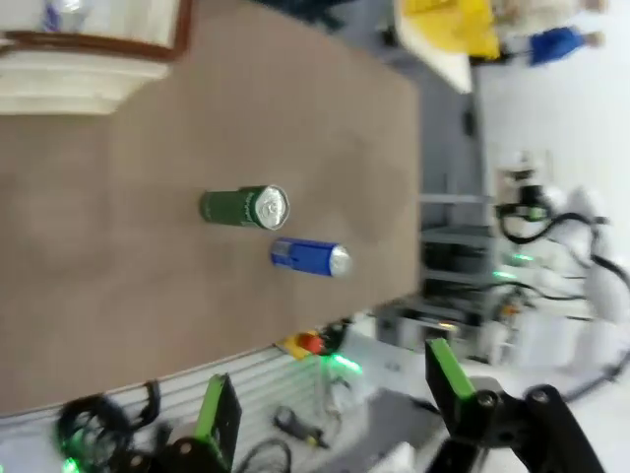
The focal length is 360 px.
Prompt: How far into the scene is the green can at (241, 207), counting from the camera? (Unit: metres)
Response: around 0.429 m

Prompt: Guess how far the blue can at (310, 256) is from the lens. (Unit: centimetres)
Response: around 55.5 cm

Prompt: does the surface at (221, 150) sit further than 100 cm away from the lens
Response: no

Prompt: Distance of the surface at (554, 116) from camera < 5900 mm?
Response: yes

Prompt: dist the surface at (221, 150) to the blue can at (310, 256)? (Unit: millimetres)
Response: around 214 mm

